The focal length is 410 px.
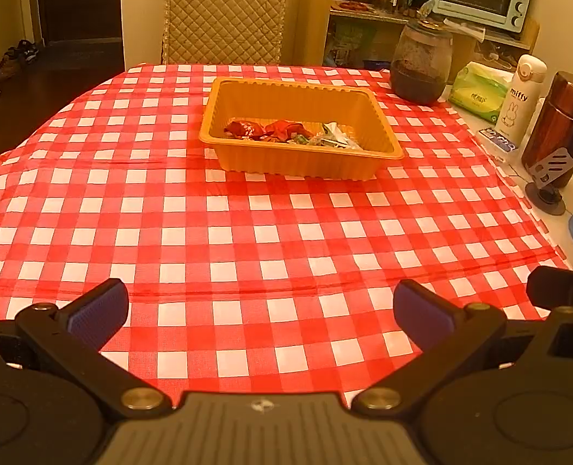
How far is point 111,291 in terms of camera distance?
0.12 metres

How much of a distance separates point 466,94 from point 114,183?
2.462 ft

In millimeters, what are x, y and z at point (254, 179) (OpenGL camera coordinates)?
(-44, 73, -559)

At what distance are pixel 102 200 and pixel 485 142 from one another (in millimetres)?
665

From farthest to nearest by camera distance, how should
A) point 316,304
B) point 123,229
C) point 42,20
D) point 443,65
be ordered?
1. point 42,20
2. point 443,65
3. point 123,229
4. point 316,304

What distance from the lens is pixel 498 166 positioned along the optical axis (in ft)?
2.18

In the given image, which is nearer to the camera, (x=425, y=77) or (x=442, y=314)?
(x=442, y=314)

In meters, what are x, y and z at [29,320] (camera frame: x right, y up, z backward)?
(-0.062, -0.023, -0.084)

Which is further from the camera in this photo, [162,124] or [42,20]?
[42,20]

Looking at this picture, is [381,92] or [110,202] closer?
[110,202]

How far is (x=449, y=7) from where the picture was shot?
1.25 meters

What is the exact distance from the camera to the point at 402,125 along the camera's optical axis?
0.72 m

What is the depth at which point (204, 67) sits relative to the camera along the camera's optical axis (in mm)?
824

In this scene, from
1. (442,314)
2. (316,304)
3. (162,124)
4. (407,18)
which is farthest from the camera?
(407,18)

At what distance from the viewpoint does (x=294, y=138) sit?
61.6cm

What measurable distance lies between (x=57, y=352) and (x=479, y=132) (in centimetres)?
78.6

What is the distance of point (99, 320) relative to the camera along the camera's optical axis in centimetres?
11.3

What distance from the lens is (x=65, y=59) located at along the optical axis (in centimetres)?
255.3

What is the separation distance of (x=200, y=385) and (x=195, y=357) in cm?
3.0

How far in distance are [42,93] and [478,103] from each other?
2510mm

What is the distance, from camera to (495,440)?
0.164 ft

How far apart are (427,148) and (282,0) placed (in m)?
0.92

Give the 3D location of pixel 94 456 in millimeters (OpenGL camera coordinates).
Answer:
(-26, -33, -47)
